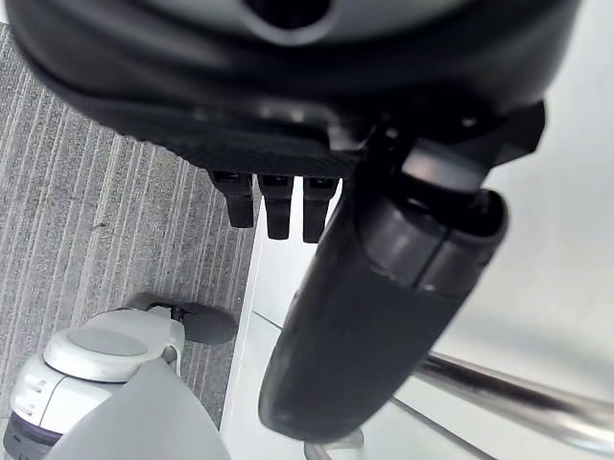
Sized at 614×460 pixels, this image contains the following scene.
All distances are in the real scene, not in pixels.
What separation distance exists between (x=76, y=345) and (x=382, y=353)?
31.2 cm

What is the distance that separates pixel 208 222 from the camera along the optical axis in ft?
2.20

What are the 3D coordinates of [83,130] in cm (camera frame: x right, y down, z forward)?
(-48.6, -22.4, 59.9)

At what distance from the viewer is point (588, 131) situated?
0.502ft

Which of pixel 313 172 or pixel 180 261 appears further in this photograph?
pixel 180 261

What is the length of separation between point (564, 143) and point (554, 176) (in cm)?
2.0

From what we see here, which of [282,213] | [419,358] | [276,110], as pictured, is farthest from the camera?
[282,213]

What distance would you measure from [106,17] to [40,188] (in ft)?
2.42

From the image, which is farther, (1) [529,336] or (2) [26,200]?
(2) [26,200]

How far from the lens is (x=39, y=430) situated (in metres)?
0.23

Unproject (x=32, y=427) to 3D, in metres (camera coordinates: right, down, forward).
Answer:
(-0.236, 0.154, 0.232)

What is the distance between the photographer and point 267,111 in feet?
0.17

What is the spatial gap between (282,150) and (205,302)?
655 mm

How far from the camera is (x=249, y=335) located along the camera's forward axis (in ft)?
2.00

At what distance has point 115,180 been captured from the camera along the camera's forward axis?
610 millimetres

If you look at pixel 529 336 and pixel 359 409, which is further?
pixel 529 336

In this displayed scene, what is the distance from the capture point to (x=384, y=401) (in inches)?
3.36

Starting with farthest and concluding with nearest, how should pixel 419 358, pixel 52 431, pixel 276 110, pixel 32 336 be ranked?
pixel 32 336 > pixel 52 431 > pixel 419 358 > pixel 276 110

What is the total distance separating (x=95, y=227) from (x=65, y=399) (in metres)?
0.45

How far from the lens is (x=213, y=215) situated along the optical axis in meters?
0.68

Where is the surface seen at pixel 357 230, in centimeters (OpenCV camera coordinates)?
(0.8, -0.2, 6.0)

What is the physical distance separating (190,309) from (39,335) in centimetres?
25.8

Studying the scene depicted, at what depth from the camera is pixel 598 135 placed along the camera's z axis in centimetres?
15.0
